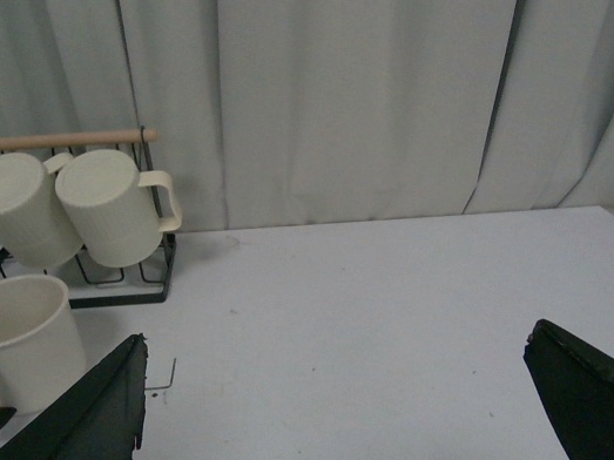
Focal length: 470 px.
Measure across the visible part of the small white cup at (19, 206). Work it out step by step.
Physical size ≈ 11.4 cm
Edges: (13, 152), (27, 265)
Size in pixels = √((27 - 13)² + (265 - 152)²) = 114 px
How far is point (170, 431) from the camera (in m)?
0.384
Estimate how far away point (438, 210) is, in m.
0.668
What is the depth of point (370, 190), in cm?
63.4
